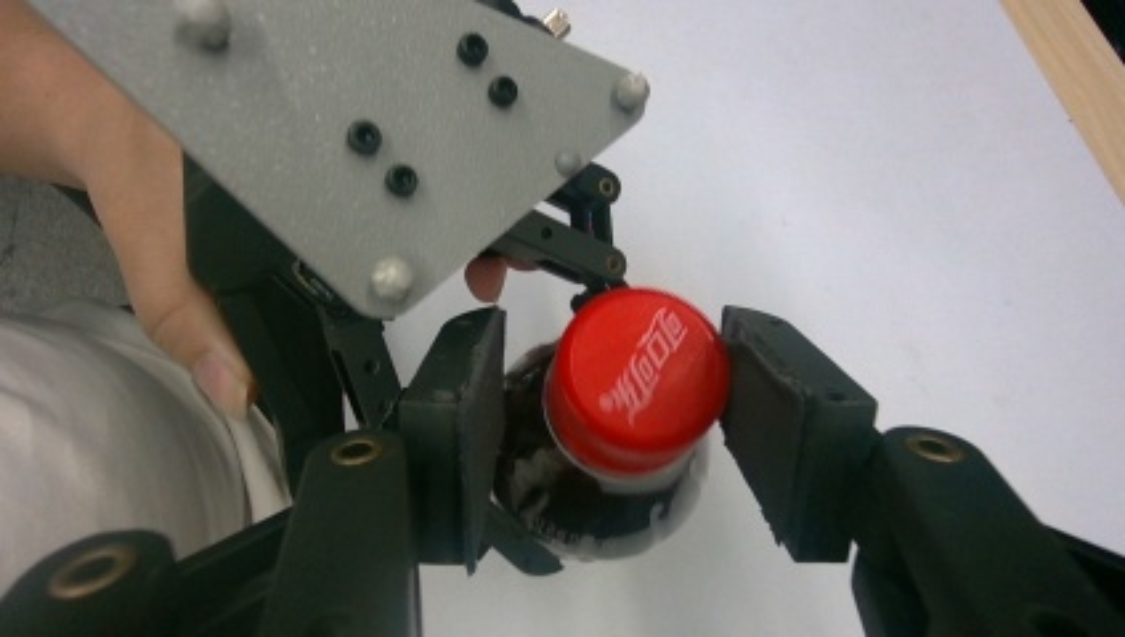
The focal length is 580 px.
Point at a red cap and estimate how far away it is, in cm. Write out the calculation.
Position in the image: (638, 383)
Edge pixels: (611, 474), (665, 294)
Apparent size = sqrt((665 - 611)^2 + (474 - 294)^2) = 188 px
Real size: about 3.1 cm
Depth = focal length * real size / apparent size = 580 * 3.1 / 188 = 9.6 cm
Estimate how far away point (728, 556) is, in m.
0.28
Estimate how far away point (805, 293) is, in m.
0.33
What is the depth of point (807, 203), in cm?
35.6
